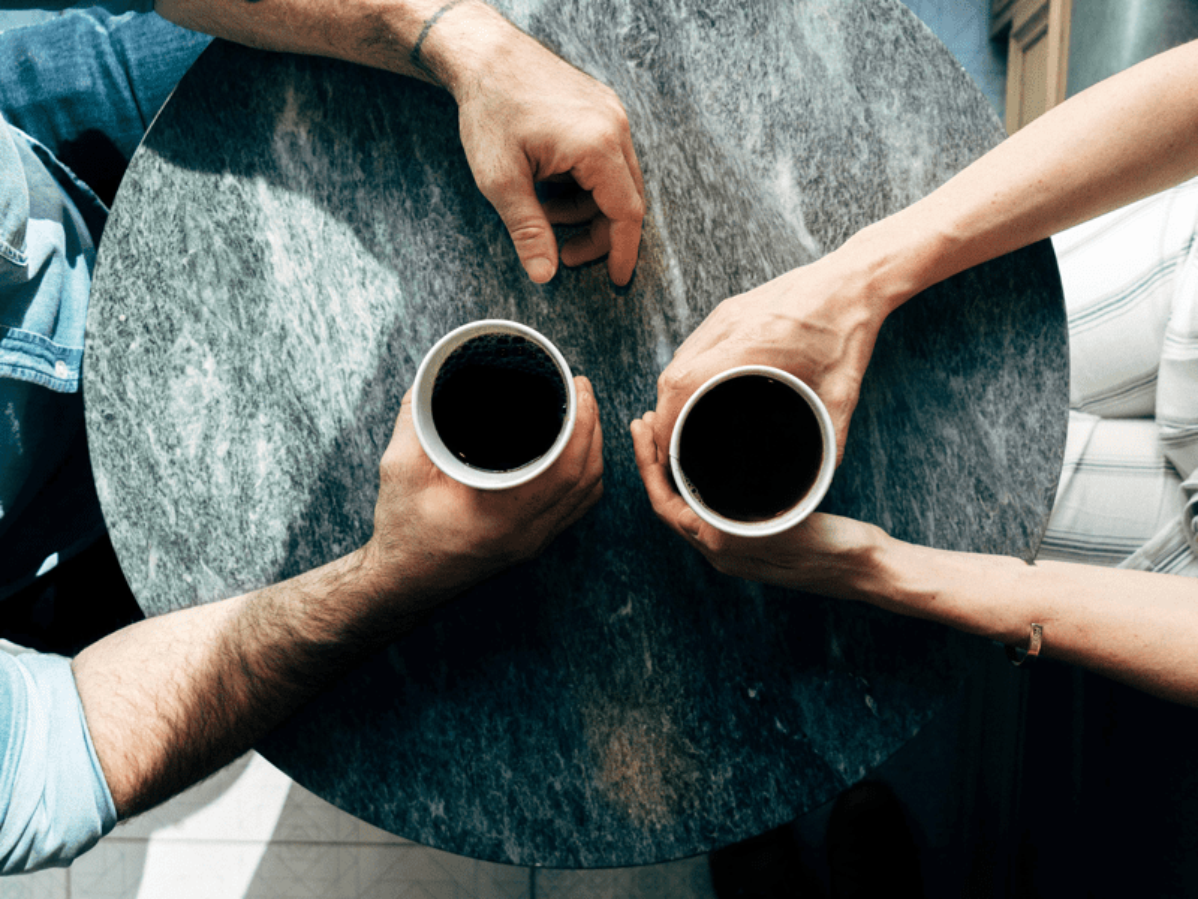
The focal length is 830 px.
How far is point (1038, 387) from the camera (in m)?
0.54
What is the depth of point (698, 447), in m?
0.45
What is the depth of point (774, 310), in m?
0.51
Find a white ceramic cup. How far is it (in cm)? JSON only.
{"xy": [427, 408], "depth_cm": 42.5}
